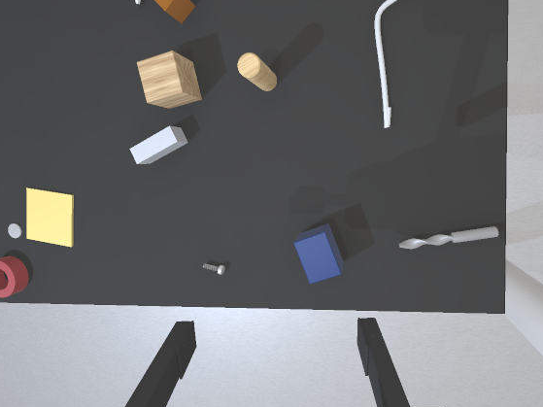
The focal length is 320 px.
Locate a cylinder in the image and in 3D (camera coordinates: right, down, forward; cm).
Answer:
[256,71], at (-1.3, -12.6, 30.5)

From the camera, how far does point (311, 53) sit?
352 millimetres

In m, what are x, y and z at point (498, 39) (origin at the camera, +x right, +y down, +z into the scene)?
(0.230, -0.166, 0.301)

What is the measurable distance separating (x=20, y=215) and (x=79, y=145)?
14.5 centimetres

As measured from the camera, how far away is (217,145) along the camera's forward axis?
15.64 inches

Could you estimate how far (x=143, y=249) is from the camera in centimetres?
44.6

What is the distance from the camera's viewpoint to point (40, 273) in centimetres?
49.7

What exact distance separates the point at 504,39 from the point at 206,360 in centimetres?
132.3

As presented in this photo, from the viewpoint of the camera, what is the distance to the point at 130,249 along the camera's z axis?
1.480 ft

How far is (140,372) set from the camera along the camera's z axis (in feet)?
4.44

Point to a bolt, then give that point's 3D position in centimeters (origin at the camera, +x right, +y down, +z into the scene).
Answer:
(215, 268), at (-6.9, 8.2, 41.3)

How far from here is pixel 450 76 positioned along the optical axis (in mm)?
318

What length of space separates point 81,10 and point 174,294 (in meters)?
0.38

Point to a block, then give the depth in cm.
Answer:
(319, 254), 33.8 cm

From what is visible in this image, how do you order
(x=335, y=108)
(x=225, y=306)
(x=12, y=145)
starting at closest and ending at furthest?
(x=335, y=108) < (x=225, y=306) < (x=12, y=145)

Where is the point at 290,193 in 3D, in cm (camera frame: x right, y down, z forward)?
(2.5, -1.2, 38.1)

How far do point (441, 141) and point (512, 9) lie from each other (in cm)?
86.0

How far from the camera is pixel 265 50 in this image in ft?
1.20

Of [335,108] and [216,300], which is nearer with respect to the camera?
[335,108]
